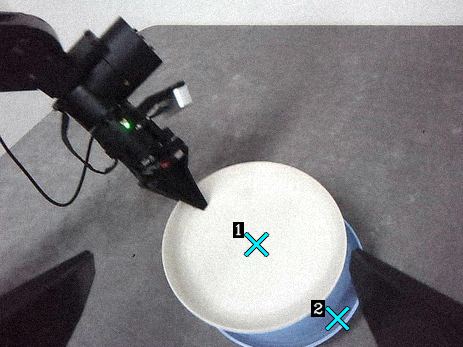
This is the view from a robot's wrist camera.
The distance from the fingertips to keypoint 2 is 304mm.
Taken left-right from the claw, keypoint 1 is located 38mm right.
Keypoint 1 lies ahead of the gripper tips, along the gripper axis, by 232mm.
